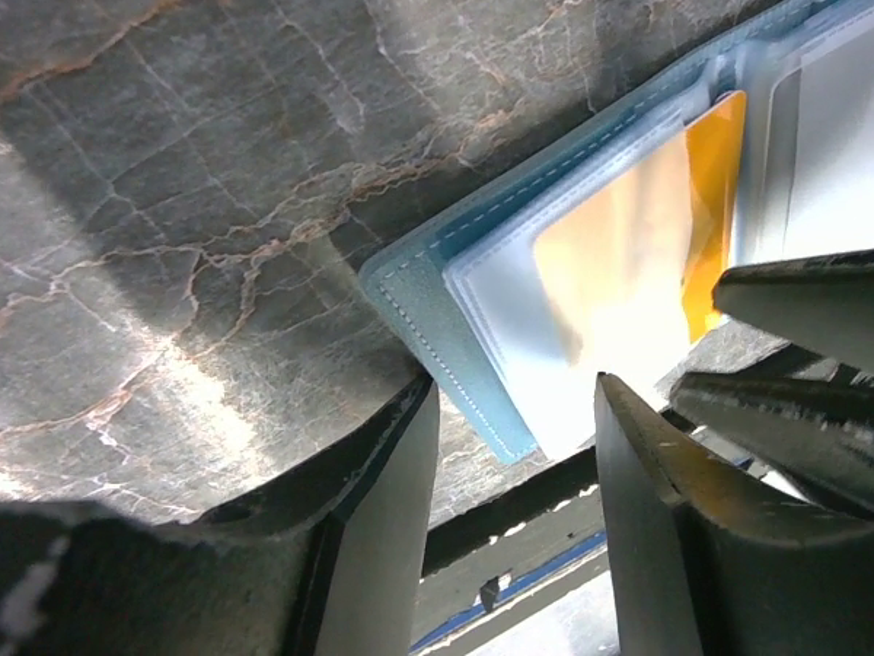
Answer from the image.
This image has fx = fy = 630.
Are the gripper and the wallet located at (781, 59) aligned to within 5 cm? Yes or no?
No.
